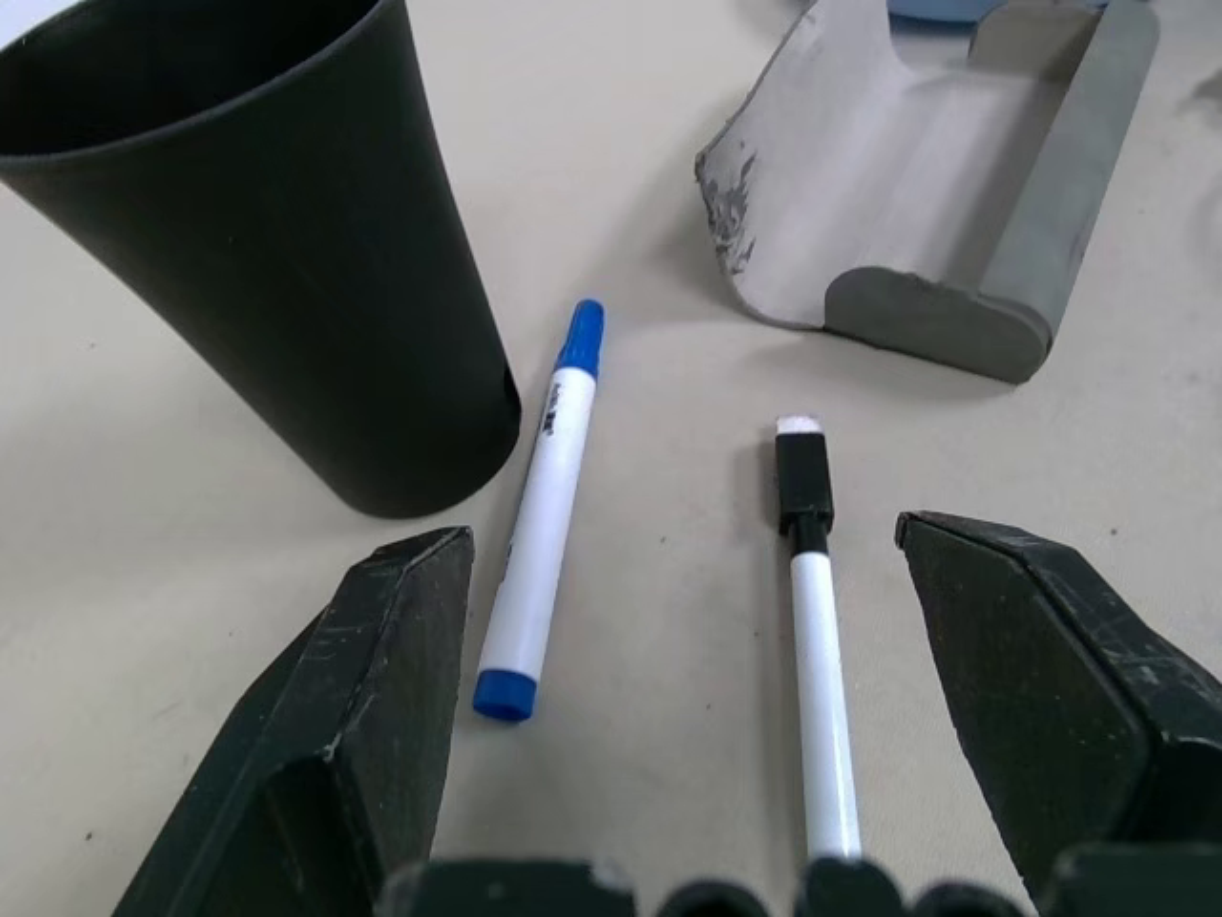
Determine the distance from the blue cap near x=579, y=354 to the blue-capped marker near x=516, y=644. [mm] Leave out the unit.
82
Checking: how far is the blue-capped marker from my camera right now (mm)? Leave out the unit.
147
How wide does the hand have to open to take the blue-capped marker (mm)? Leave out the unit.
11
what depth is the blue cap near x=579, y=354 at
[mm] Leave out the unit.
197
